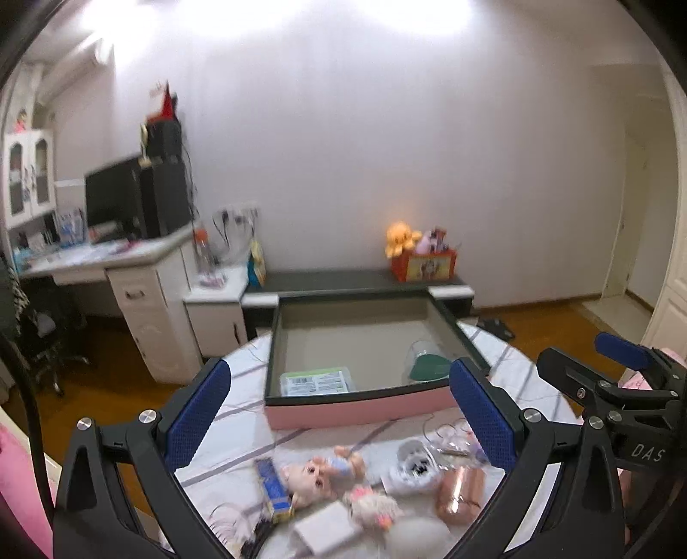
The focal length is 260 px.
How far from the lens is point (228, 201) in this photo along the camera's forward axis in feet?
4.18

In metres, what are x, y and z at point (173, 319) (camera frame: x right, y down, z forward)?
(-0.712, 0.158, 0.987)

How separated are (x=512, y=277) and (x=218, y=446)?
199.3cm

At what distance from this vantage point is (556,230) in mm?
1492

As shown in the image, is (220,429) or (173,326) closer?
(220,429)

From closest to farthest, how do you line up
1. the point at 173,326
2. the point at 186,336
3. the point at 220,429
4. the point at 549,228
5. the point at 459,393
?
the point at 459,393 < the point at 220,429 < the point at 173,326 < the point at 186,336 < the point at 549,228

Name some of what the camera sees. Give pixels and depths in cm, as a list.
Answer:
- doll (320, 473): 19.3 cm
- flat packet (316, 382): 29.8 cm
- tray (357, 411): 26.3 cm

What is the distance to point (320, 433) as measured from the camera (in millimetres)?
266

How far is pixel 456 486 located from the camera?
165 millimetres

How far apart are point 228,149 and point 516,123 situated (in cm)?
174.2

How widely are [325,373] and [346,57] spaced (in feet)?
4.77

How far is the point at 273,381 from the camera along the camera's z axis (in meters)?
0.29

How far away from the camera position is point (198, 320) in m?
1.13

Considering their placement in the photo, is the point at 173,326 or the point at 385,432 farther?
the point at 173,326

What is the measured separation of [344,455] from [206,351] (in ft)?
4.03

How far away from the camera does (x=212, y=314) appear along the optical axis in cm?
112.2

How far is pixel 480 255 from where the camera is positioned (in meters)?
1.53

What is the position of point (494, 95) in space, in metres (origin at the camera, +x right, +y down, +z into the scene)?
(0.962, -1.150, 1.096)
